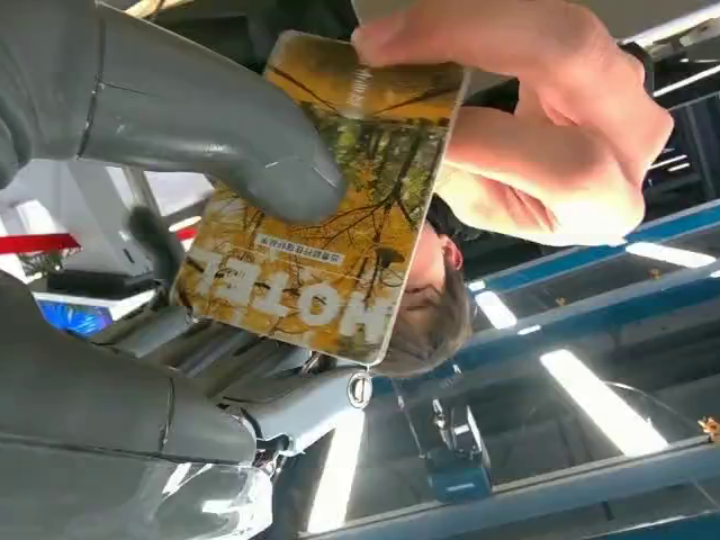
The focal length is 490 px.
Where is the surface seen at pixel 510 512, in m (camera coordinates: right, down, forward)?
(0.679, 1.101, 2.233)

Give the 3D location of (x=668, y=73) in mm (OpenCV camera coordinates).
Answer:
(1613, -1029, 2641)

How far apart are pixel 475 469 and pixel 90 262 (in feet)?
5.66

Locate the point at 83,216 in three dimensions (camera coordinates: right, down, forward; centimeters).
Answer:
(-75.4, -14.6, 127.9)

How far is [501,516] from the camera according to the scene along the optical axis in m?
2.24

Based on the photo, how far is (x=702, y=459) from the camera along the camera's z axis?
2.12 metres

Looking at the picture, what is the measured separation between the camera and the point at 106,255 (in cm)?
129.9

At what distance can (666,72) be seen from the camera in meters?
2.64

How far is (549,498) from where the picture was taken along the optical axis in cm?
221.1

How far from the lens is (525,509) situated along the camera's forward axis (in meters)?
2.23

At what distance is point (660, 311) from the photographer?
12.852ft

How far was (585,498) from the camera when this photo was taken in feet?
7.20

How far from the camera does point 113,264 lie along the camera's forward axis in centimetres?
130.3
